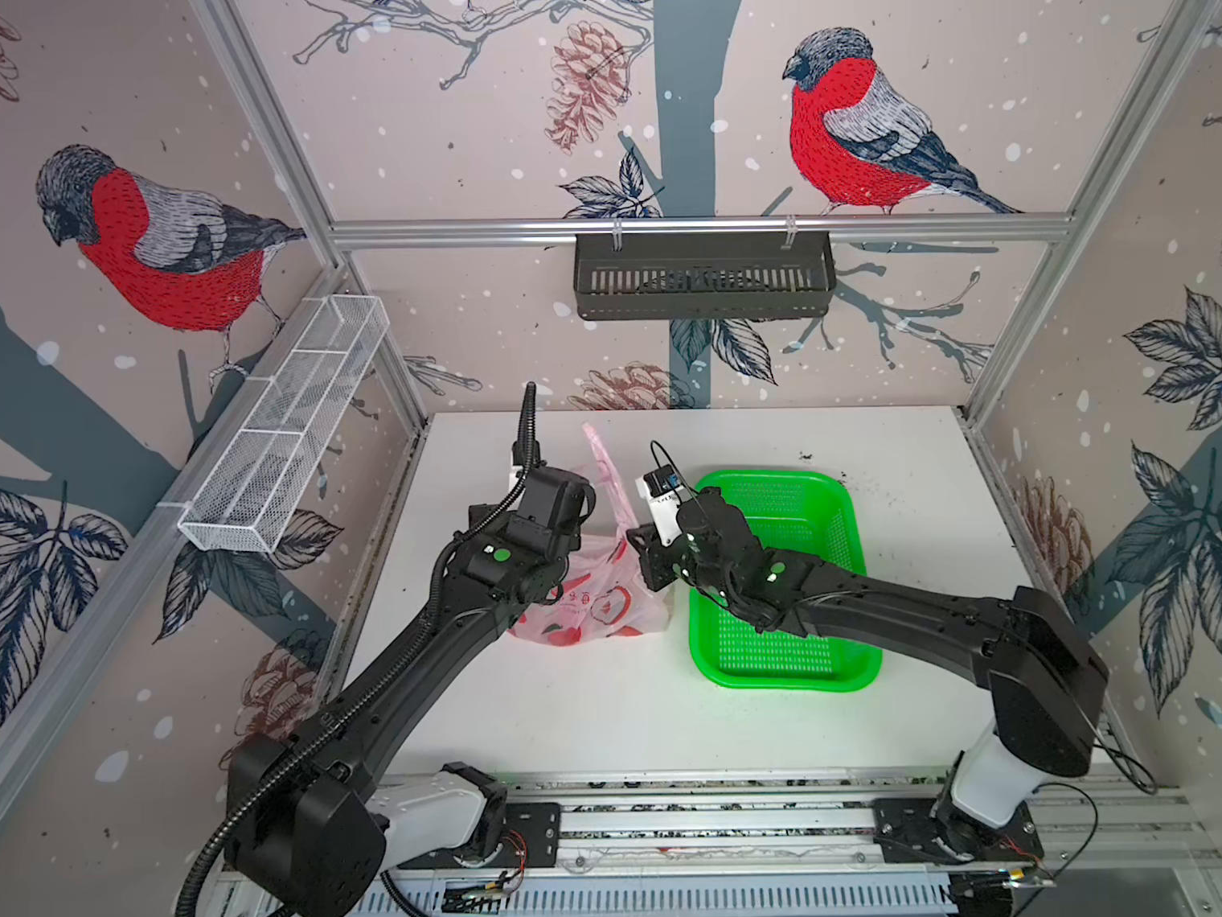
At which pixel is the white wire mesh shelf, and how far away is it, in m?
(284, 420), 0.810 m
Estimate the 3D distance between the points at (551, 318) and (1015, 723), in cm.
95.5
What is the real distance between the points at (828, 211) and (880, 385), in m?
0.414
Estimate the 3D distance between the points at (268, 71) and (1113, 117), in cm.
119.9
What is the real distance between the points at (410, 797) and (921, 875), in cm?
61.0
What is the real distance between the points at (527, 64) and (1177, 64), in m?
0.875
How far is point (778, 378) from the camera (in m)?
1.245
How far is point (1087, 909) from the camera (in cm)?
69.9
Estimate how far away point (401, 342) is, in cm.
115.2
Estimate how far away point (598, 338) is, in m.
1.153
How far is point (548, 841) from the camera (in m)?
0.736
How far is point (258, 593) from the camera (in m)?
0.817
